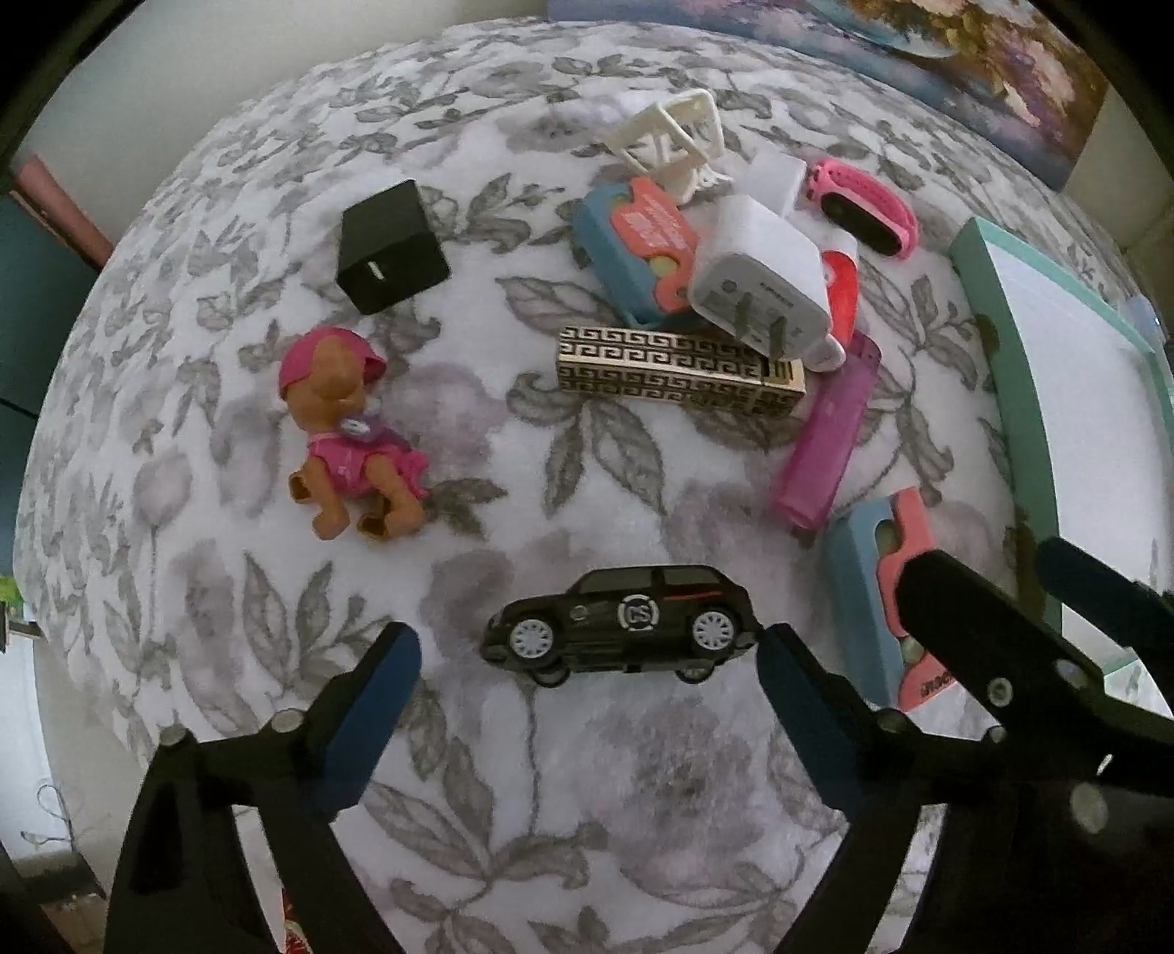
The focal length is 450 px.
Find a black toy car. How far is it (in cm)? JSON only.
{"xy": [687, 621], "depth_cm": 10.5}
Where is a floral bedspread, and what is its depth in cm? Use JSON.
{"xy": [601, 813], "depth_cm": 12.1}
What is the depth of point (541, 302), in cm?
16.0
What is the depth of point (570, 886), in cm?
11.5
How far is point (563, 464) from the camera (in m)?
0.14
